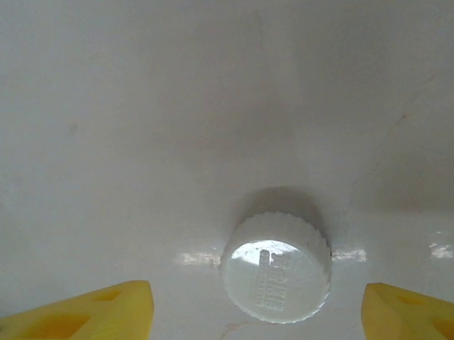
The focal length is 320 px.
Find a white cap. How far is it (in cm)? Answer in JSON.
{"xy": [276, 258], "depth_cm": 11.2}
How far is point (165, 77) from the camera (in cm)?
11.1
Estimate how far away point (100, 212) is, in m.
0.142
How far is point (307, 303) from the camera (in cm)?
11.6
